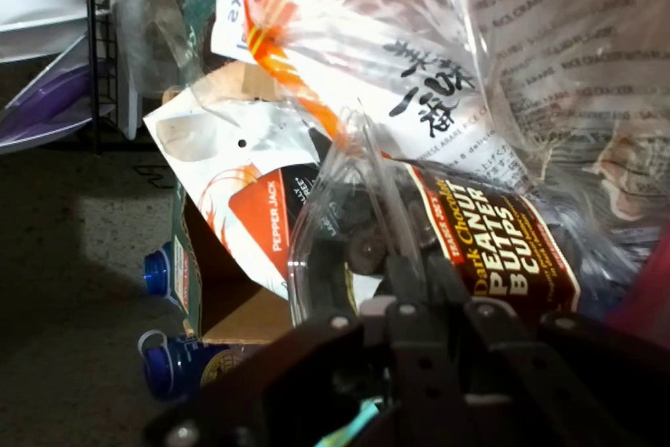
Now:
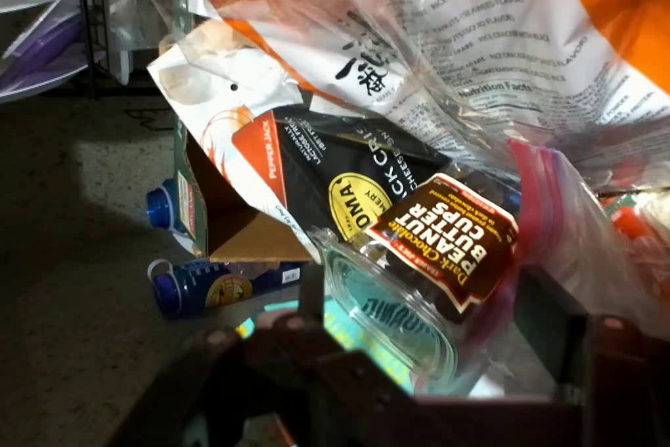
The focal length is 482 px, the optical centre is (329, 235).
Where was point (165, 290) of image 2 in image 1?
[157, 365]
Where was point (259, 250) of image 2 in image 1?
[259, 330]
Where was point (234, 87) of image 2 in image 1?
[242, 142]
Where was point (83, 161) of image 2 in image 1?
[86, 217]
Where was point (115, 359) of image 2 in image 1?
out of view
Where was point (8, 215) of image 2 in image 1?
[0, 273]
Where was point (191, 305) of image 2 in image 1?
[184, 384]
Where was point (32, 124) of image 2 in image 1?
[36, 178]
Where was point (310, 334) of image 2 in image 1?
on the gripper
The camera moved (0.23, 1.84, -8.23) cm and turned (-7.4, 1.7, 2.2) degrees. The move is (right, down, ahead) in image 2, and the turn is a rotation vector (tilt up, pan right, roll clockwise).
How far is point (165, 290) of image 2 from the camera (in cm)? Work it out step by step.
Match in image 1: (157, 365)
Lens distortion: small
Without the rotation = (157, 365) rotated by (7.4, -1.7, -2.2) degrees = (149, 308)
Parallax in y = 308 - 290 = 18 px
Pixels from centre = 308 - 235 = 73 px
Depth = (focal length · move down - pixels from centre · move ahead) / parallax = (482 · 1.84 - 73 · (-8.23)) / 18 = (886.88 - (-600.79)) / 18 = 1487.67 / 18 = 82.6 cm
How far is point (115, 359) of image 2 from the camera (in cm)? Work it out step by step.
Match in image 1: out of view, so can't triangulate
Depth ≈ 75.9 cm
